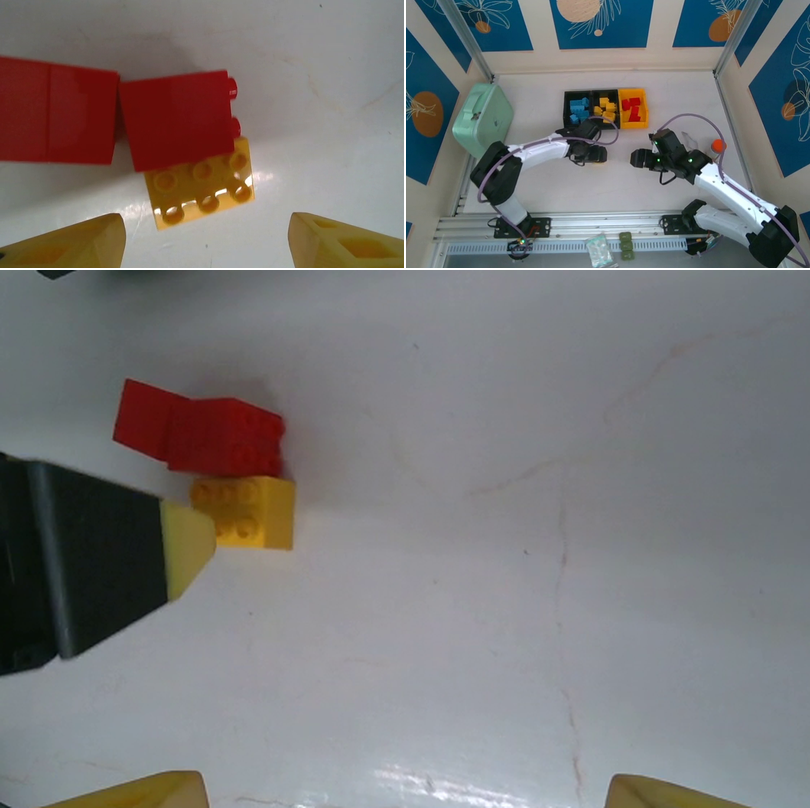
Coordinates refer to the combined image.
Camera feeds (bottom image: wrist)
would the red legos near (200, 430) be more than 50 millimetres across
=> No.
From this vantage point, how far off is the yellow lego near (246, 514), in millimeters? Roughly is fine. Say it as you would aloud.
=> Two hundred fifty millimetres.
